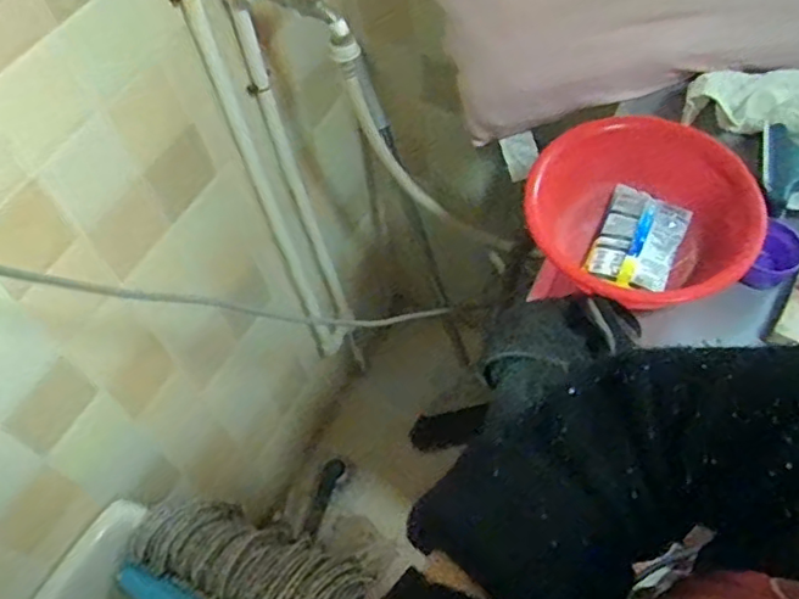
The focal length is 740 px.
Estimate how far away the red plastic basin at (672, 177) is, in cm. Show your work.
Opposite edges: (523, 212), (766, 212)
Real span ≈ 27.5 cm
Span in pixels = 766 − 523 = 243 px
Depth = focal length × real span / span in pixels = 740 × 27.5 / 243 = 83.7 cm
